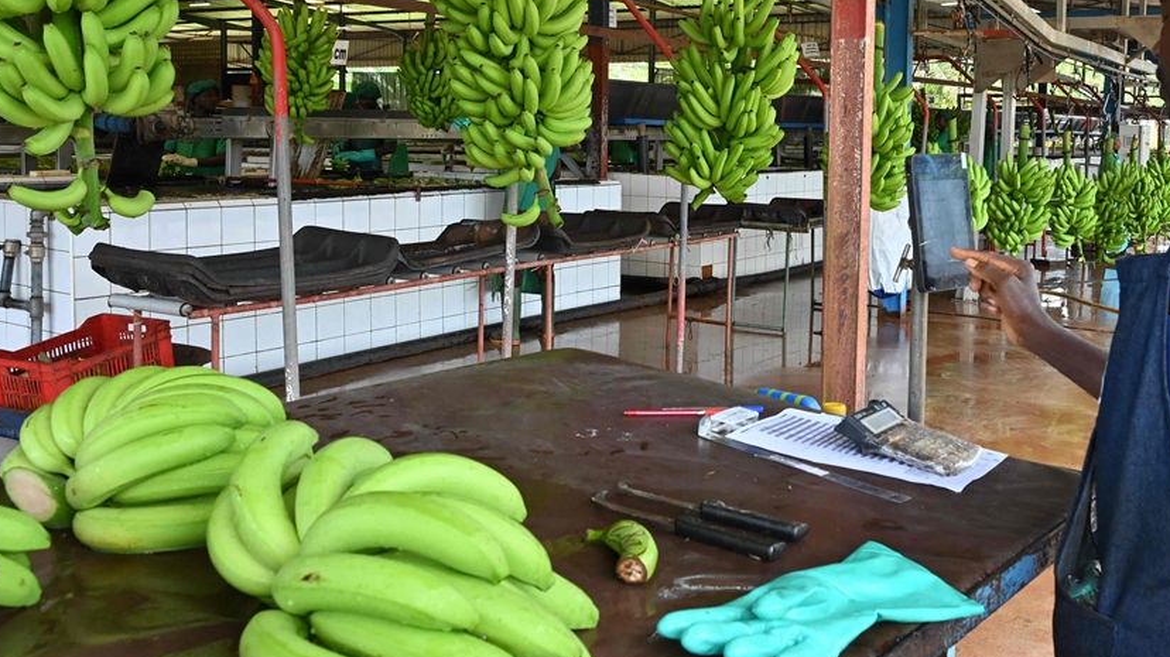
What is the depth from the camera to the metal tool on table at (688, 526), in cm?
168.9
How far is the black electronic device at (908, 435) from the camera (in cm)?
216.0
